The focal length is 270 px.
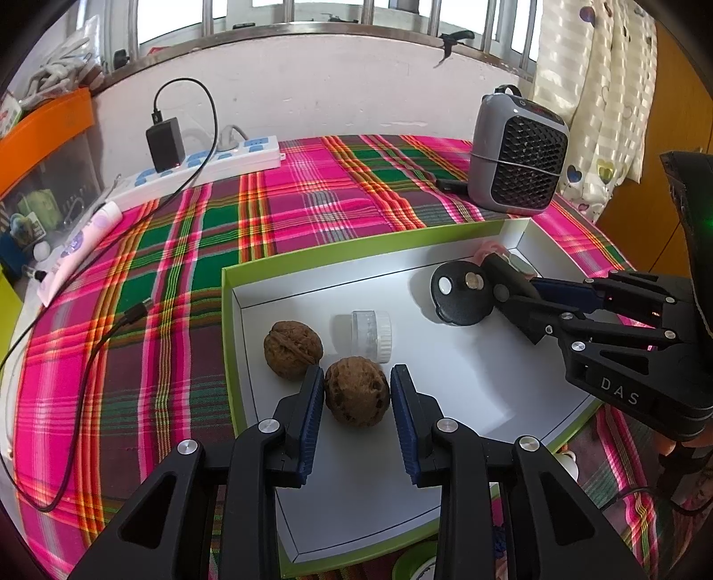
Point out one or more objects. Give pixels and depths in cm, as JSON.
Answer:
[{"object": "white cap", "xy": [373, 335], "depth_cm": 12.7}, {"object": "walnut", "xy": [357, 391], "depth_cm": 10.3}]

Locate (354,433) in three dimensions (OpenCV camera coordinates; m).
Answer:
(-0.001, 0.062, 0.120)

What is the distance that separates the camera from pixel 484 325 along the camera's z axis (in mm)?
164

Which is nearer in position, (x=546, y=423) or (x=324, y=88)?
(x=546, y=423)

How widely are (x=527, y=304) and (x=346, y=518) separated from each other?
0.490ft

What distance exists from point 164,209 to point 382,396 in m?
0.308

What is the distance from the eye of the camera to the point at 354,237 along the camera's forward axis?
0.213 m

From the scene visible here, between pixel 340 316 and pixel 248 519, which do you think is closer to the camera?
pixel 248 519

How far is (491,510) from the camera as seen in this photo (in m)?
0.043

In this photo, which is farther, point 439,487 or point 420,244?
point 420,244

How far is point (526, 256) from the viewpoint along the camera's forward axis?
21.0 cm

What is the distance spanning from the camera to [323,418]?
123mm

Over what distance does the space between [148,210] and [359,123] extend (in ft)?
1.304

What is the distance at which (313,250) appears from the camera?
5.85 inches

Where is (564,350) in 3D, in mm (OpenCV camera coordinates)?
(100, 22, 103)

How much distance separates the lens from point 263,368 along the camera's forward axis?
137 mm

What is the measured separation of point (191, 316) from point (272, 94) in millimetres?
417

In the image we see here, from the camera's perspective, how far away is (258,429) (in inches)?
2.93
